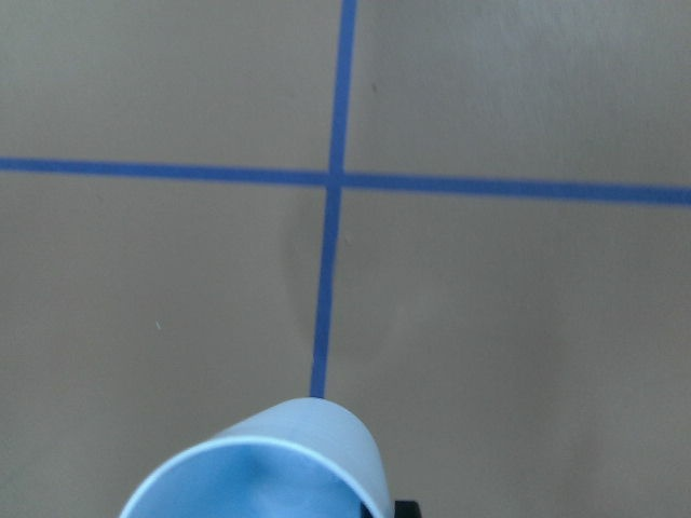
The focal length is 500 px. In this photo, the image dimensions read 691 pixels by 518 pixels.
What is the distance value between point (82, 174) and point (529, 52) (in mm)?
324

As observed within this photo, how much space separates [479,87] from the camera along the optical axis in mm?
306

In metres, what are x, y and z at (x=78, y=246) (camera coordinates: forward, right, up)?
(0.376, -0.202, 0.008)

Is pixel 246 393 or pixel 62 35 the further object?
pixel 62 35

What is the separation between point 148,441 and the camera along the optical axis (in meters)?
0.360

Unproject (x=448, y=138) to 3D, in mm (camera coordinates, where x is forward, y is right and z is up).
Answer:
(310, 64, 74)

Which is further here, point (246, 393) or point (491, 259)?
point (246, 393)

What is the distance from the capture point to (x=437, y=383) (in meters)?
0.310

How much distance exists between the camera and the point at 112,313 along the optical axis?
0.368 metres

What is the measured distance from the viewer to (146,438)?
14.18 inches

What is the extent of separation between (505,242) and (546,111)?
8.1cm

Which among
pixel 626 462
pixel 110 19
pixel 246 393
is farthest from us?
pixel 110 19

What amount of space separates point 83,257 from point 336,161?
0.678 feet

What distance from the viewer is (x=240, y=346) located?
0.343 meters

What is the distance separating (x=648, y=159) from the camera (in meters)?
0.283

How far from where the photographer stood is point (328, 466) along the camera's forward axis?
0.147 m

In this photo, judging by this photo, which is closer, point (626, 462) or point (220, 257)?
point (626, 462)

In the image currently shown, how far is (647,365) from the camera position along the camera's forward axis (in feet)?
0.925

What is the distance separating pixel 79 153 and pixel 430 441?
326 mm

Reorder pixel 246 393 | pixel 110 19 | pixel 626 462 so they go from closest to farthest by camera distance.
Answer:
pixel 626 462
pixel 246 393
pixel 110 19

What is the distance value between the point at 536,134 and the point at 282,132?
0.531 ft

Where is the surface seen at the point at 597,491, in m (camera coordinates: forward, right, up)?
(0.287, 0.146, -0.136)

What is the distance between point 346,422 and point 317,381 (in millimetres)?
135
